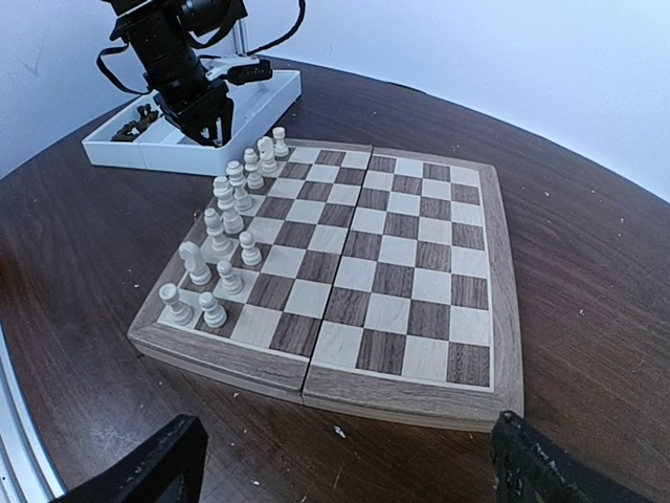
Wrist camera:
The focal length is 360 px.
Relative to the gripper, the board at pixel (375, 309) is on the right.
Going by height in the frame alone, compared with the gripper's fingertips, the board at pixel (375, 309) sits higher.
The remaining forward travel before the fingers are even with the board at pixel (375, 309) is 14.8 cm.
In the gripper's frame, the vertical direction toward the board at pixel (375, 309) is down.
